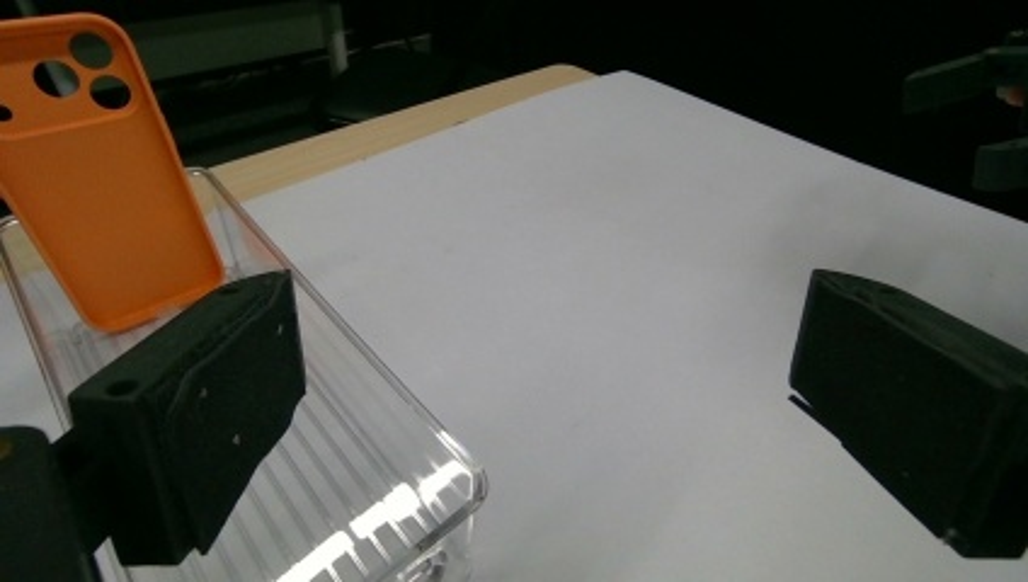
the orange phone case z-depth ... 10.2 inches.
